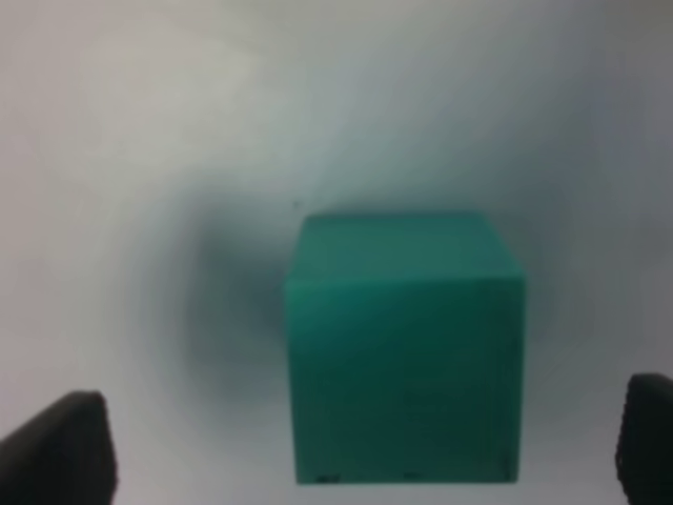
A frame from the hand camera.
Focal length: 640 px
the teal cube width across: 3.8 centimeters
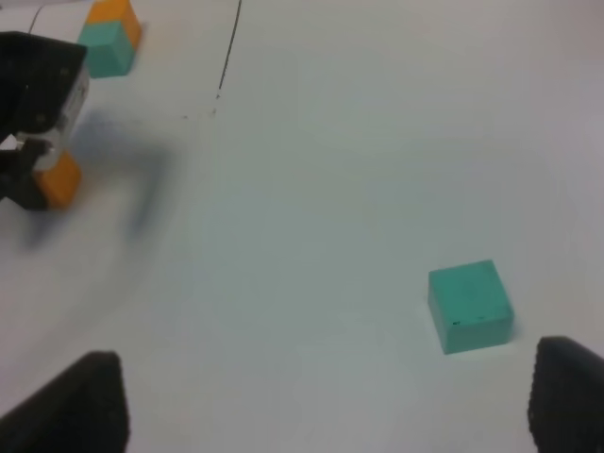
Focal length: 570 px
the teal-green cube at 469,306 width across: 4.8 centimeters
